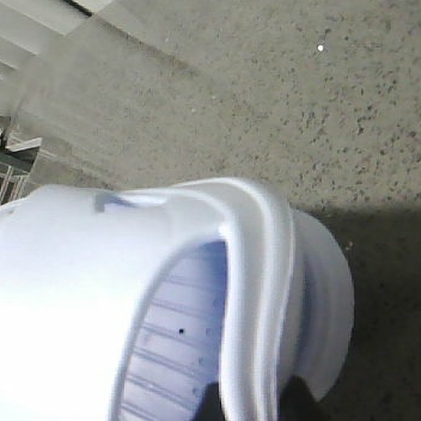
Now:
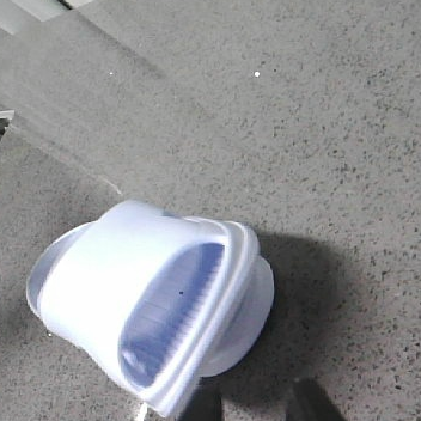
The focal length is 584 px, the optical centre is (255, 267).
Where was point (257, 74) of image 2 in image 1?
[321, 48]
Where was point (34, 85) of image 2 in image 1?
[60, 106]
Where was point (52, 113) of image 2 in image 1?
[78, 135]
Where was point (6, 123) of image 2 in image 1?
[37, 151]
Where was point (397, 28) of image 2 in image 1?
out of view
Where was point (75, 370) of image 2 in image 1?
out of view
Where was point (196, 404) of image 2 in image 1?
on the gripper
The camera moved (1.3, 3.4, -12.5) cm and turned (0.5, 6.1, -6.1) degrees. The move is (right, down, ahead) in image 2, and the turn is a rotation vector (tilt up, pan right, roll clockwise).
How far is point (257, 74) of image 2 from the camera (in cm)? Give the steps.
In image 1: (321, 48)
Lens distortion: small
With the camera's turn undone = (321, 48) rotated by (-0.5, -6.1, 6.1) degrees = (281, 60)
Shift in x = 281 - 257 = 24 px
Pixels from centre = 281 - 255 = 26 px
Depth = (focal length * move right - pixels from centre * move ahead) / shift = (584 * 1.3 - 26 * (-12.5)) / 24 = (759.2 - (-325)) / 24 = 1084.2 / 24 = 45.2 cm
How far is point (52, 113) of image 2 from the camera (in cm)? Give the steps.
In image 1: (78, 135)
Lens distortion: small
With the camera's turn undone = (78, 135) rotated by (-0.5, -6.1, 6.1) degrees = (24, 113)
Shift in x = 24 - 52 = -28 px
Pixels from centre = 24 - 255 = -231 px
Depth = (focal length * move right - pixels from centre * move ahead) / shift = (584 * 1.3 - (-231) * (-12.5)) / (-28) = (759.2 - 2887.5) / (-28) = -2128.3 / (-28) = 76.0 cm
